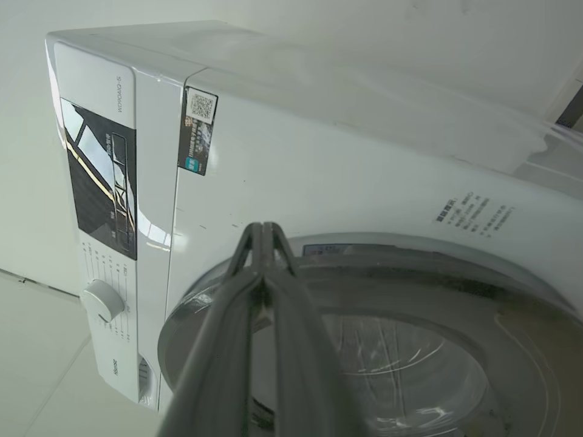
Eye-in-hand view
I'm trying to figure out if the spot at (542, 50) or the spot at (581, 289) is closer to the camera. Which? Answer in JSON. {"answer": "spot at (581, 289)"}
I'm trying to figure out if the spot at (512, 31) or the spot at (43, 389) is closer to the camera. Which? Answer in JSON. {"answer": "spot at (512, 31)"}
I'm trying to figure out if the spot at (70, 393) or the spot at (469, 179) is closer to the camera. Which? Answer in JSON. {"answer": "spot at (469, 179)"}
